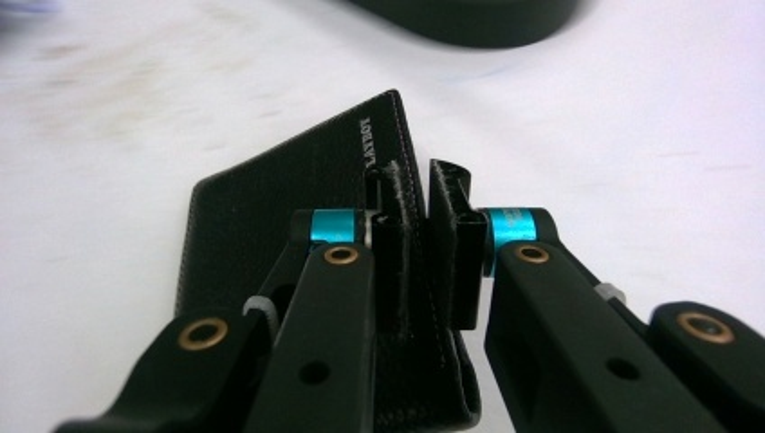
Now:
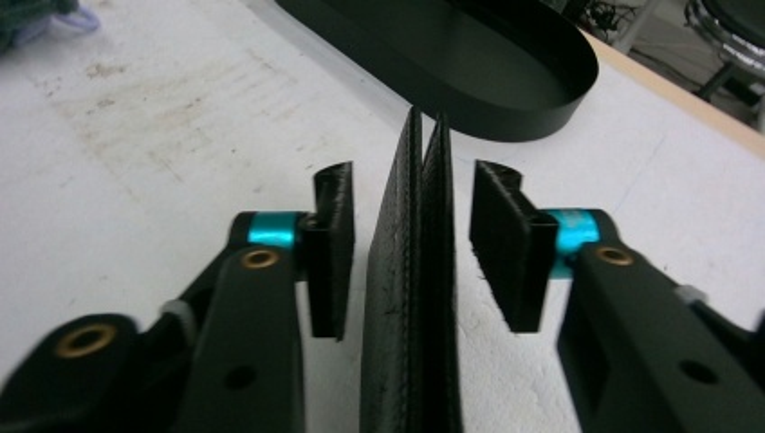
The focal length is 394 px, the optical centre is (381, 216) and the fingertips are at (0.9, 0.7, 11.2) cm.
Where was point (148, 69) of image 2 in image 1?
[105, 42]
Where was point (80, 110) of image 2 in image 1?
[44, 95]
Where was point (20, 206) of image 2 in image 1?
out of view
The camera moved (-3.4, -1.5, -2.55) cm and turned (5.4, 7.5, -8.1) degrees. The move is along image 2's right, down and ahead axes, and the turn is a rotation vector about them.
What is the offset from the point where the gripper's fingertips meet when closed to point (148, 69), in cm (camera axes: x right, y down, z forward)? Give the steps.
Match in image 1: (105, 42)
Lens distortion: small
Corrected for the turn = (105, 42) rotated by (-5.4, -7.5, 8.1) degrees = (62, 27)
Parallax in x = 62 - 148 = -86 px
Pixels from centre = 62 - 381 = -319 px
Depth = (focal length × move right - pixels from centre × move ahead) / parallax = (394 × (-3.4) - (-319) × (-2.55)) / (-86) = (-1339.6 - 813.45) / (-86) = -2153.05 / (-86) = 25.0 cm
Right of the camera ≈ -15.0 cm
Down from the camera ≈ -9.4 cm
Offset = (right, down, depth) - fingertips = (-15.0, -9.4, 25.0) - (0.9, 0.7, 11.2) = (-15.9, -10.1, 13.8) cm
Between the fingers? no
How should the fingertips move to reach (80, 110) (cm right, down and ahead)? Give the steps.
Match in image 1: (44, 95)
Lens distortion: small
Corrected for the turn = (44, 95) rotated by (-5.4, -7.5, 8.1) degrees = (-22, 68)
Parallax in x = -22 - 80 = -102 px
Pixels from centre = -22 - 381 = -403 px
Depth = (focal length × move right - pixels from centre × move ahead) / parallax = (394 × (-3.4) - (-403) × (-2.55)) / (-102) = (-1339.6 - 1027.65) / (-102) = -2367.25 / (-102) = 23.2 cm
Right of the camera ≈ -18.0 cm
Down from the camera ≈ -6.3 cm
Offset = (right, down, depth) - fingertips = (-18.0, -6.3, 23.2) - (0.9, 0.7, 11.2) = (-18.9, -7.0, 12.0) cm
Between the fingers? no
